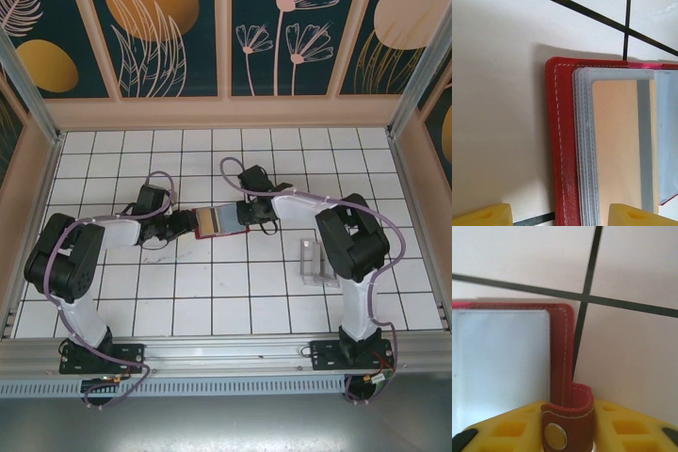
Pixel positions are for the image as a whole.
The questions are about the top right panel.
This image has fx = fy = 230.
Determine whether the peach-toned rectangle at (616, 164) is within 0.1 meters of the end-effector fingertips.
Yes

